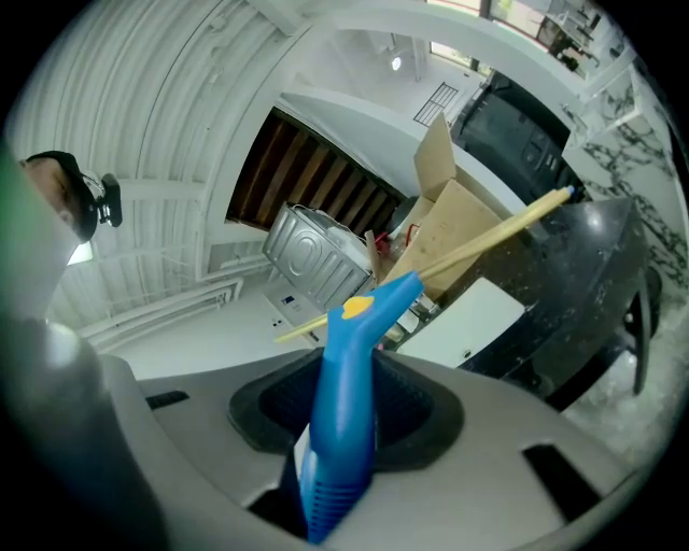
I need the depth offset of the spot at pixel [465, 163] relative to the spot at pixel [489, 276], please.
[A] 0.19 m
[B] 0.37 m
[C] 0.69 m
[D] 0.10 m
A
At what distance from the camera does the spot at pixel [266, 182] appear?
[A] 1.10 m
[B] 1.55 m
B
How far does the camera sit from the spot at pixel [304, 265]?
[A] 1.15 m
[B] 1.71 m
A
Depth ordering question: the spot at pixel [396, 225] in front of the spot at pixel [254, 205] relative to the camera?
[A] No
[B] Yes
B
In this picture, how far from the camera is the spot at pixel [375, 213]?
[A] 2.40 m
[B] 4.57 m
A
